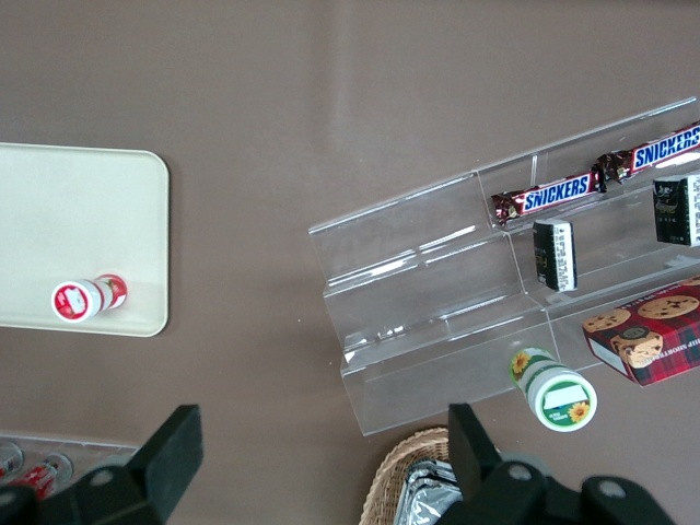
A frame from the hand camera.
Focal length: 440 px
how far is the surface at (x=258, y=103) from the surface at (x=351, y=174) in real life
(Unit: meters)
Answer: 0.153
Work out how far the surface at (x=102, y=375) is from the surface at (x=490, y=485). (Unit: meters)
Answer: 0.687
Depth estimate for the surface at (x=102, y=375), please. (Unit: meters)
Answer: 0.639
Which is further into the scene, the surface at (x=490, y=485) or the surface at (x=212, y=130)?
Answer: surface at (x=212, y=130)
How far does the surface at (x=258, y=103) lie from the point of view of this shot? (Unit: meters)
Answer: 0.570
